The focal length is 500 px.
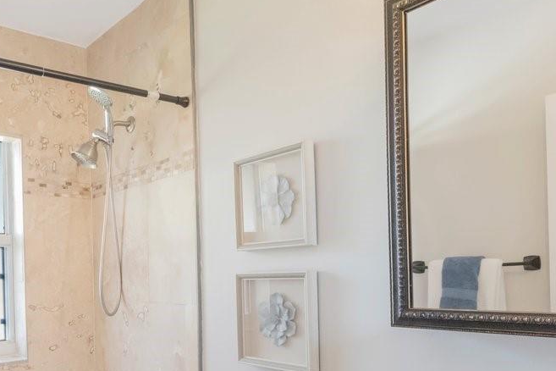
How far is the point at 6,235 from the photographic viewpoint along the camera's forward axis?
2.05 meters

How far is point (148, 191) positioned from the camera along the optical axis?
77.3 inches

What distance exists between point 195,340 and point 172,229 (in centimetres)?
42

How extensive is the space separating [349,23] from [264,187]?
0.47 meters

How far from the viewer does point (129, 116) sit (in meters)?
2.09

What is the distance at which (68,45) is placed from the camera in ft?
7.77

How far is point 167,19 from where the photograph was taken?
1.99 m

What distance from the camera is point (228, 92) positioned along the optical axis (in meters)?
1.73

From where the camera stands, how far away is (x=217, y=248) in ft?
5.47

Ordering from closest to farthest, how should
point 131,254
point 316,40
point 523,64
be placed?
point 523,64 < point 316,40 < point 131,254

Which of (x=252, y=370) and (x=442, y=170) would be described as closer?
(x=442, y=170)

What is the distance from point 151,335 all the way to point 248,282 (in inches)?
23.3

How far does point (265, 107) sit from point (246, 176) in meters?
0.21

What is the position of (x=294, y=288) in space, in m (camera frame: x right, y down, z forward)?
(0.04, 0.30, 1.43)

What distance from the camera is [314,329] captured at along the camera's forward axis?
1355mm

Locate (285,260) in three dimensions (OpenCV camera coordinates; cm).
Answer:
(1, 22, 147)

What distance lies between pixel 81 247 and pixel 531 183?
1806 millimetres

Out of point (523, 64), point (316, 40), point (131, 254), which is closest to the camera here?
point (523, 64)

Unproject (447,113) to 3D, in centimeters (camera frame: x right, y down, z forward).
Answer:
(33, -13, 121)

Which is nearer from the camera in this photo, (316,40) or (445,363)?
(445,363)

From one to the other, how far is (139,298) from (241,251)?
622 millimetres

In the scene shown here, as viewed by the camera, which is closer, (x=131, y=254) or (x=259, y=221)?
(x=259, y=221)

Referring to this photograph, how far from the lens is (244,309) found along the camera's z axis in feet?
5.04
